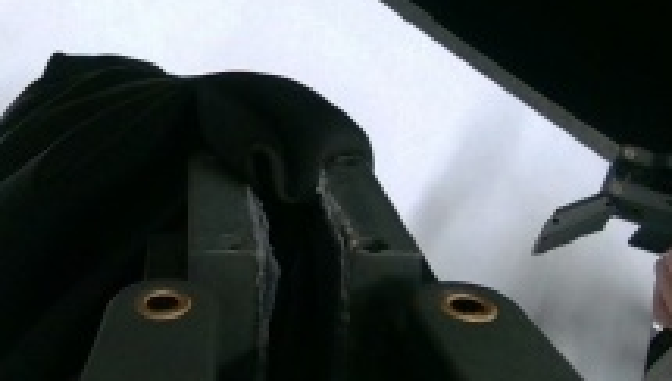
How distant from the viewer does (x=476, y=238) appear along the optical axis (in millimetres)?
457

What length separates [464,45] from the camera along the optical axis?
1.45 m

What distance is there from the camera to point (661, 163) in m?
0.36

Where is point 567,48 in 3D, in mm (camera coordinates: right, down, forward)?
(428, -271, 1366)

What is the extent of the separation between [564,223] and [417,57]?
8.02 inches

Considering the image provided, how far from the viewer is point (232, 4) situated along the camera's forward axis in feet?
1.52

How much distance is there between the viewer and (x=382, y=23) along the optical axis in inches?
20.55

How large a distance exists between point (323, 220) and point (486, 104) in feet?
1.49

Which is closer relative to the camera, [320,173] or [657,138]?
[320,173]

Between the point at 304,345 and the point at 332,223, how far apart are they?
16 mm

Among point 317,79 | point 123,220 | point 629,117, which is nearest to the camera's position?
point 123,220

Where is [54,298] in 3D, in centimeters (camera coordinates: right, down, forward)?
(-4.0, 1.5, 9.2)

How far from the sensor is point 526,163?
0.51 metres

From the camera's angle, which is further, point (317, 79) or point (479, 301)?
point (317, 79)

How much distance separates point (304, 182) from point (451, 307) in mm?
27

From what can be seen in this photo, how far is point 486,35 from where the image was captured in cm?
142.0

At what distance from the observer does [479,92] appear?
529 mm
